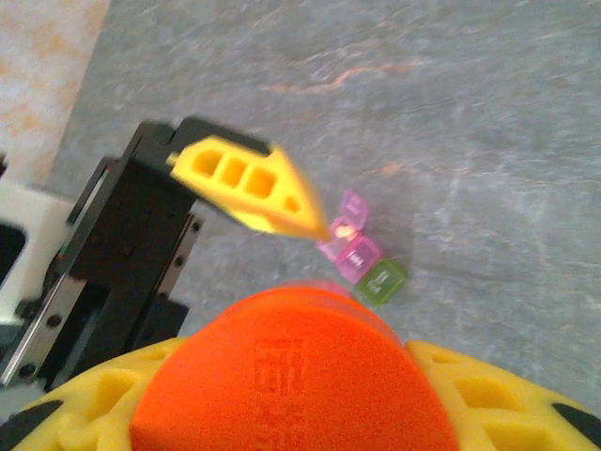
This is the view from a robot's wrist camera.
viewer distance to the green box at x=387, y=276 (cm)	32.3
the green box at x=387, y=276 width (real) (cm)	2.8
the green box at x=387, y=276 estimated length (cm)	4.0
